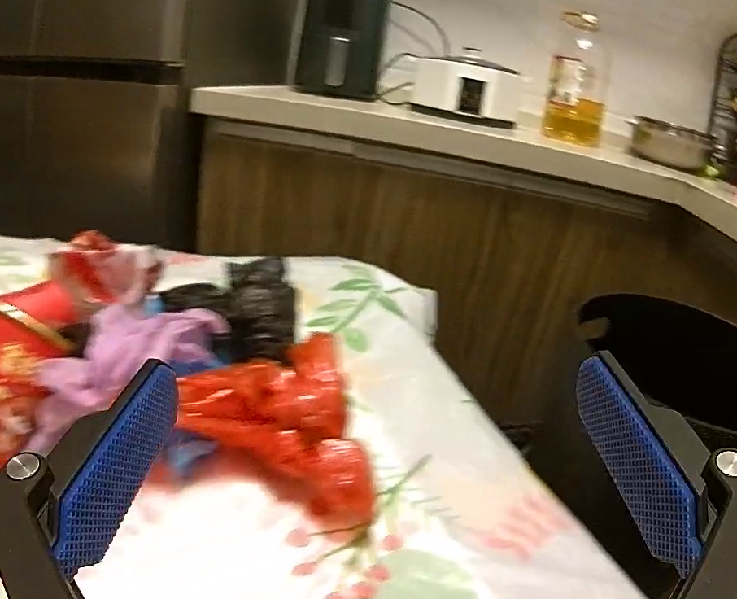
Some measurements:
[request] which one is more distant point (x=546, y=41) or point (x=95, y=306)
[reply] point (x=546, y=41)
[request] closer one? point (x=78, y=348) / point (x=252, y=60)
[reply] point (x=78, y=348)
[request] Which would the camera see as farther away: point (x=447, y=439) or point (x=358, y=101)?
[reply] point (x=358, y=101)
